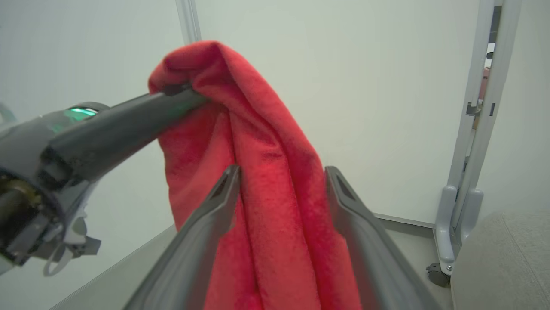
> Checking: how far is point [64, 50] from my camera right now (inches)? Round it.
Looks like 21in.
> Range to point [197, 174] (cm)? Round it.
Point [197, 174] sits about 11cm away.
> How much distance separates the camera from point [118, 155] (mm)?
The camera is 88mm from point [118, 155].
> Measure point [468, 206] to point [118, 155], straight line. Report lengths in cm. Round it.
Estimated: 88cm.
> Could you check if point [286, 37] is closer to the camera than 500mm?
No
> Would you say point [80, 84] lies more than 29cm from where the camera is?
Yes
